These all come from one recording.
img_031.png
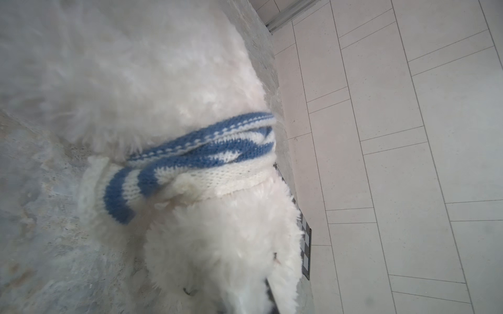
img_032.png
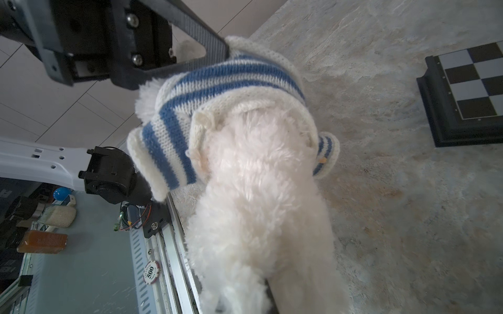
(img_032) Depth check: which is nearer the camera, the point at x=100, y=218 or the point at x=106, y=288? The point at x=106, y=288.
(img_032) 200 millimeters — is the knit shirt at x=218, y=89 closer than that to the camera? Yes.
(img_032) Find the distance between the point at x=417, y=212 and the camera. 227 millimeters.
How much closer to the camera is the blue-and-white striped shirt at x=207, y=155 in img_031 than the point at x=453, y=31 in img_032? 222 millimeters.
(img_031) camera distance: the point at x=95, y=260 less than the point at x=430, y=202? Yes.
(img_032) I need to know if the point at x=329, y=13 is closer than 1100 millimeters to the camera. Yes.
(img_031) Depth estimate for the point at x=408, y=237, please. 439 millimeters.
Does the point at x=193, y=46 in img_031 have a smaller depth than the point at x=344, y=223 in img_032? Yes.
